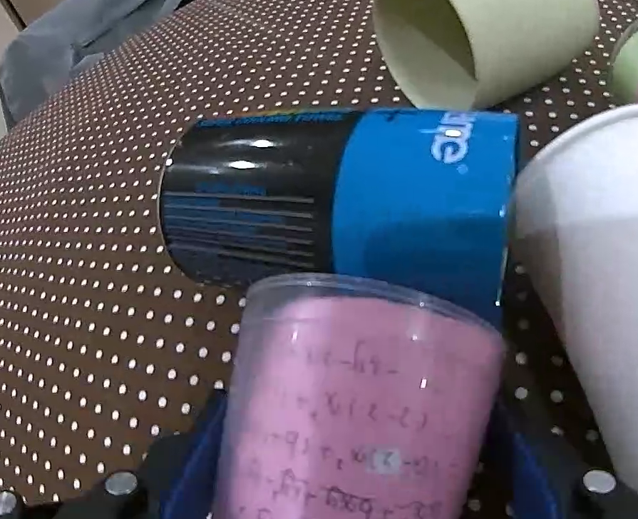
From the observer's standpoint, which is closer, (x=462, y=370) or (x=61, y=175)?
(x=462, y=370)

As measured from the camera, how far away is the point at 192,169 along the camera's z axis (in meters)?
0.13

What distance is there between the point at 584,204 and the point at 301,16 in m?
0.32

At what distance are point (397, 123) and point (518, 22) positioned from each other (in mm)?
95

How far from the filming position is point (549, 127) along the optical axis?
0.588 feet

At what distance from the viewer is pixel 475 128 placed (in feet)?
0.33

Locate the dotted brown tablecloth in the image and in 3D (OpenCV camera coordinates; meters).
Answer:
(68, 318), at (-0.132, 0.029, 0.202)

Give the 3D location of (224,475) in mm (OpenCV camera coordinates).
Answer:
(-21, 46, 85)

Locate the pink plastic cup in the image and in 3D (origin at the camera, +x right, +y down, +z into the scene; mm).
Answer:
[354,468], at (6, 38, 74)

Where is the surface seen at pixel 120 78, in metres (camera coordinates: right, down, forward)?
(-0.202, -0.183, 0.383)

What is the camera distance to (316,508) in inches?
2.82

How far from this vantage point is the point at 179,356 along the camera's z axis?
0.544 ft

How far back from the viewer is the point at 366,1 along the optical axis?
0.32 m

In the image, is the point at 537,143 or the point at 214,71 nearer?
the point at 537,143

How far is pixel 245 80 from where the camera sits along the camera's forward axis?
0.934ft

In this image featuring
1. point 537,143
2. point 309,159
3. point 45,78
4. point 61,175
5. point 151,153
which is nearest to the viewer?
point 309,159

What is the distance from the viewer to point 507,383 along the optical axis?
122 mm

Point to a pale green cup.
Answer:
(482,26)

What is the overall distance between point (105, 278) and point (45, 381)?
0.06 meters

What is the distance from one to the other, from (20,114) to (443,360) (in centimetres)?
81.1
